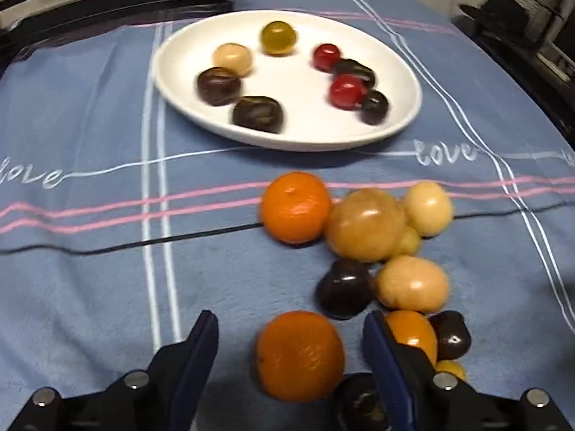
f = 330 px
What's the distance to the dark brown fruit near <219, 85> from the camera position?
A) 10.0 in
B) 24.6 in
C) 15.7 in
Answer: A
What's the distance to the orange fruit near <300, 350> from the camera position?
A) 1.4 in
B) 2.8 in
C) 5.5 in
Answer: C
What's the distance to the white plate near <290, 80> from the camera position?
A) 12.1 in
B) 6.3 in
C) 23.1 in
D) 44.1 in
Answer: A
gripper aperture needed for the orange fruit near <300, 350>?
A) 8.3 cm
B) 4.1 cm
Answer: B
